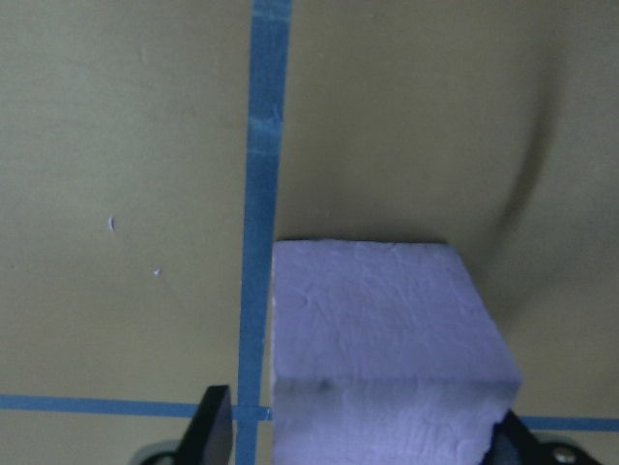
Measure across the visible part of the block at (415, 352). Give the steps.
Actual size ≈ 6.0 cm
Opposite edges: (273, 352), (510, 352)
Size in pixels = 510 − 273 = 237 px
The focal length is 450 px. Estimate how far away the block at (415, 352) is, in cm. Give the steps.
Distance from the camera = focal length × actual size / size in pixels = 450 × 6.0 / 237 = 11.4 cm
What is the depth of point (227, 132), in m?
0.134
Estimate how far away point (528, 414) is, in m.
0.214
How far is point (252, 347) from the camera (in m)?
0.184
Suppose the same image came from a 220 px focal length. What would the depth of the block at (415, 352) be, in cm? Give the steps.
Distance from the camera = focal length × actual size / size in pixels = 220 × 6.0 / 237 = 5.6 cm
